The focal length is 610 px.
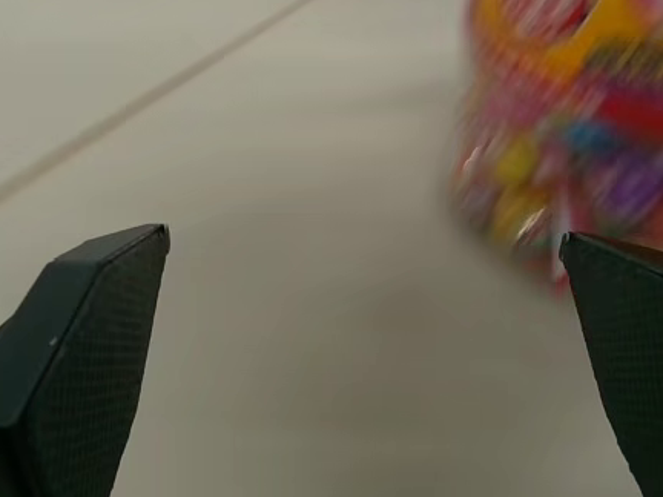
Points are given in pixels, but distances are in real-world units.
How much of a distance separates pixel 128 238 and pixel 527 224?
0.428 feet

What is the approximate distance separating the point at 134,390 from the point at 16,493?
26 mm

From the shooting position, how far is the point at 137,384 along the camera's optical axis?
88mm

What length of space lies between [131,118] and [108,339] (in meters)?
0.191

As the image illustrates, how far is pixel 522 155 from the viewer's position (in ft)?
0.569

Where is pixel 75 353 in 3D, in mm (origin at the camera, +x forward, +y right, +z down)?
(66, -28, 12)

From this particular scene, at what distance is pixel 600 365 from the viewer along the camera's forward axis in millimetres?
91

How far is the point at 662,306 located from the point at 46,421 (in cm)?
7.2

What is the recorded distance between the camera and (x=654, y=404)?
7.7 centimetres

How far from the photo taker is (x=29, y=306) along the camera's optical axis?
0.068m

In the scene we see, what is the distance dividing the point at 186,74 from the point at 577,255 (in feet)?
0.712

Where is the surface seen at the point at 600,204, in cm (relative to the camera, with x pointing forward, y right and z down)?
(16.4, 7.3, -1.2)

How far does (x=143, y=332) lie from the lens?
0.091 m

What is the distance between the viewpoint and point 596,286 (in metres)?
0.094

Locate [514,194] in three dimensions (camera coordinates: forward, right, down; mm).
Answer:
(182, 55, -16)

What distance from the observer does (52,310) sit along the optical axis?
0.067m

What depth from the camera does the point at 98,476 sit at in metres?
0.073
